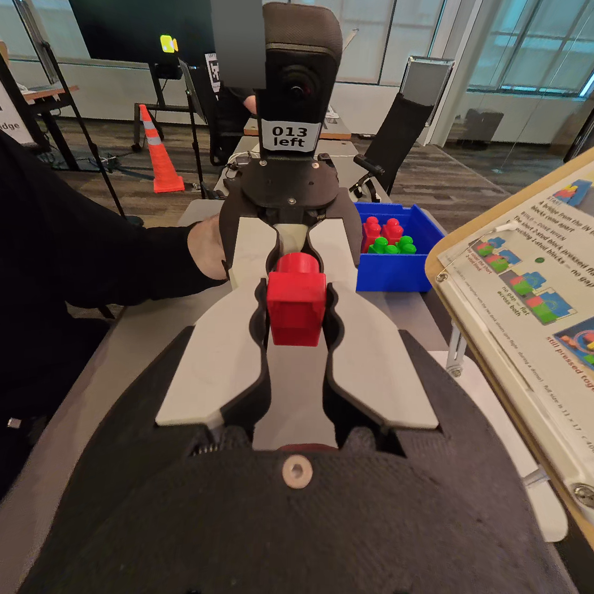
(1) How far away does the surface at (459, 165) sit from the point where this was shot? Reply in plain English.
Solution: About 3.81 meters.
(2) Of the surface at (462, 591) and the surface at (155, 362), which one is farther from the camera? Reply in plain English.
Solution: The surface at (155, 362) is farther.
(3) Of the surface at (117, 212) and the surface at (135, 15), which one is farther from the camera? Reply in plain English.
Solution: The surface at (135, 15), I'd say.
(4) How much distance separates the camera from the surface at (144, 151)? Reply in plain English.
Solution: Maybe 3.50 meters.
